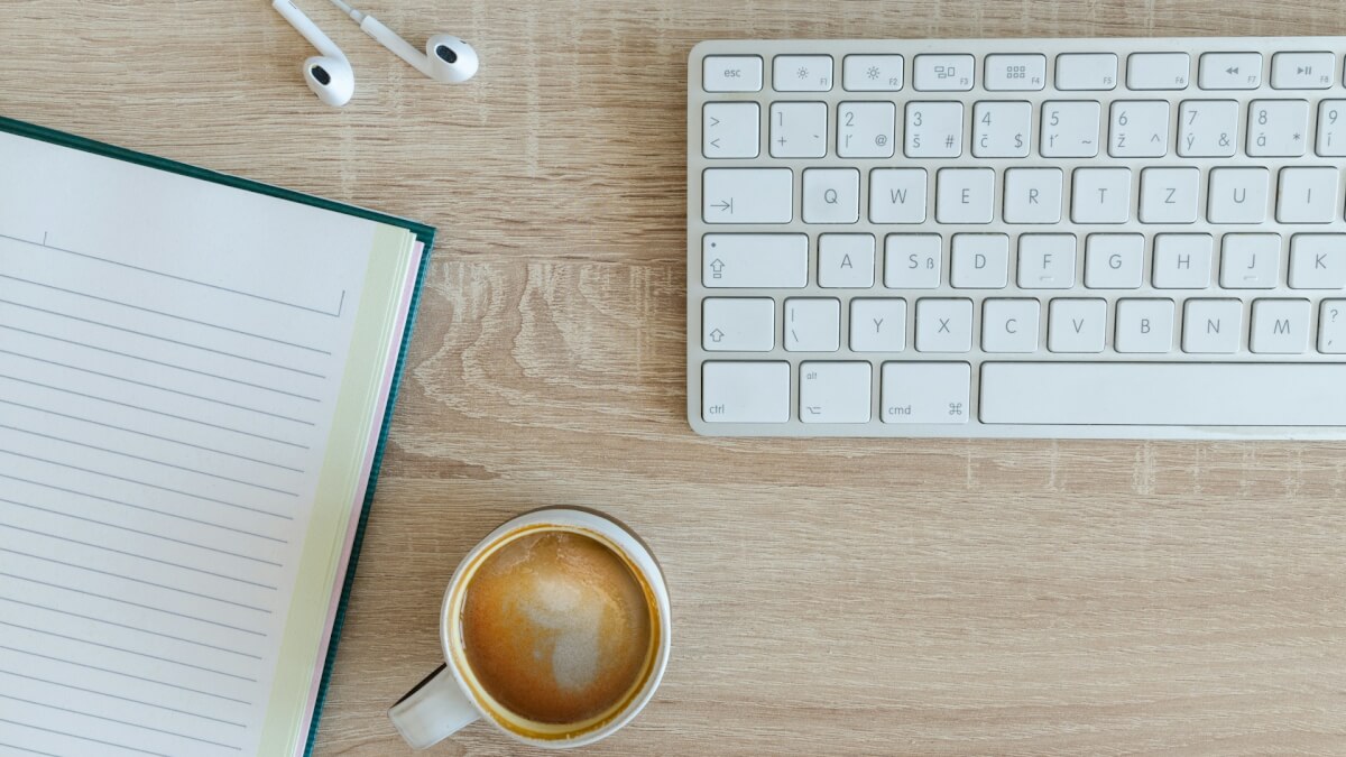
How far is the mug handle at (432, 710) to the point at (1079, 145)? -> 23.0 centimetres.
Guess how far the white ceramic mug is from the lens. -> 30.9 centimetres.
Give an estimate of the distance between the white ceramic mug at (463, 685) and the a key at (755, 260). -> 13.8 centimetres.
Would you say the mug handle sits under 60 centimetres away from the camera? Return a boolean. -> True
I want to know how far the coffee foam is from the camera. -> 32.1 centimetres.
Is the a key at (755, 260) at less than 20 centimetres from the camera? Return a boolean. -> False
depth of the point at (919, 221) -> 31.5 centimetres.
